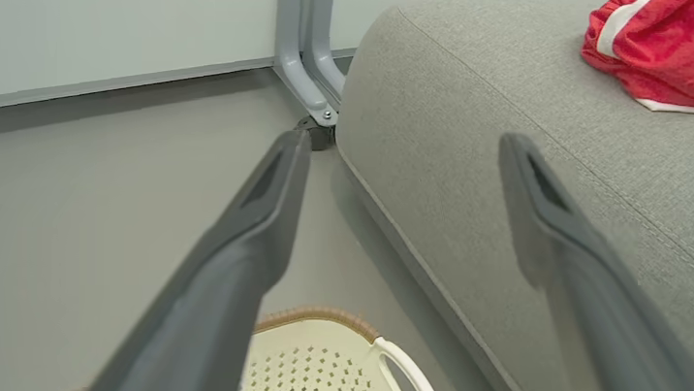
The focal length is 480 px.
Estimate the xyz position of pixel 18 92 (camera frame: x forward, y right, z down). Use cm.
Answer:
(69.8, -47.1, -14.8)

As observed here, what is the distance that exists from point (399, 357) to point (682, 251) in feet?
0.756

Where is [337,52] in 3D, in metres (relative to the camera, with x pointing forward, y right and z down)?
(0.942, -0.018, -0.289)

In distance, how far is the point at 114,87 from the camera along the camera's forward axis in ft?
2.508

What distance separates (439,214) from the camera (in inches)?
19.14

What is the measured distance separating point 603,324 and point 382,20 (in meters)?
0.538

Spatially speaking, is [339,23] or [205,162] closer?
[205,162]

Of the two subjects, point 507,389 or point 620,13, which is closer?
point 620,13

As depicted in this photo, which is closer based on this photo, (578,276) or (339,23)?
(578,276)

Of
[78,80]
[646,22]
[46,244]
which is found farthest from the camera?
[78,80]

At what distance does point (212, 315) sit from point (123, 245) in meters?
0.630

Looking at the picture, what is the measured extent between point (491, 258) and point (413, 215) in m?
0.117

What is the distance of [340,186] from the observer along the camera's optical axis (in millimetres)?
770

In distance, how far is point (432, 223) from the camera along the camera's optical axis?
0.499 meters

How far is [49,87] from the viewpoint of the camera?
0.714m

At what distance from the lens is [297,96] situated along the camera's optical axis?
82.4 centimetres

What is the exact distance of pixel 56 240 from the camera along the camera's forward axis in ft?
2.078

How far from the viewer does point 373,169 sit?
58.2cm

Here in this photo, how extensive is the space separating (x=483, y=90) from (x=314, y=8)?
49.5cm

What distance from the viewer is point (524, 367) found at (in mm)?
435

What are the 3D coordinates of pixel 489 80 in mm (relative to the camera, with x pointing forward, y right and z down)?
(434, 137, -109)

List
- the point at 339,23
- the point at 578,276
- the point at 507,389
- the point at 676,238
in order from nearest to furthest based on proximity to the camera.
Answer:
the point at 578,276, the point at 676,238, the point at 507,389, the point at 339,23

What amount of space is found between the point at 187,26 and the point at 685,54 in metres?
0.685
